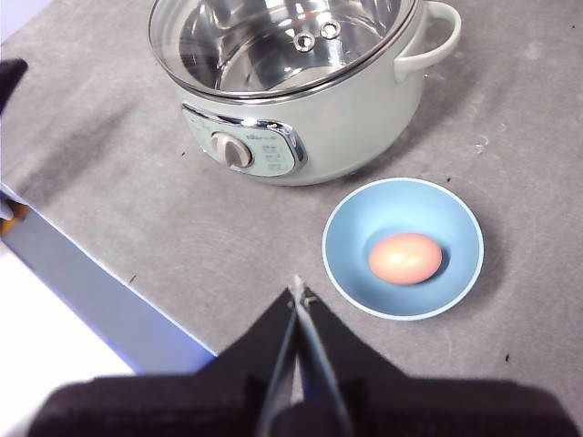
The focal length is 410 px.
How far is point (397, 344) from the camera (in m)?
0.337
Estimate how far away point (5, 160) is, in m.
0.558
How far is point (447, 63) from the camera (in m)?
0.470
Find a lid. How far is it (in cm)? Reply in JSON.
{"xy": [230, 49], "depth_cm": 43.6}
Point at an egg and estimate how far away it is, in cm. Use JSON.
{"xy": [404, 259], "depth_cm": 33.2}
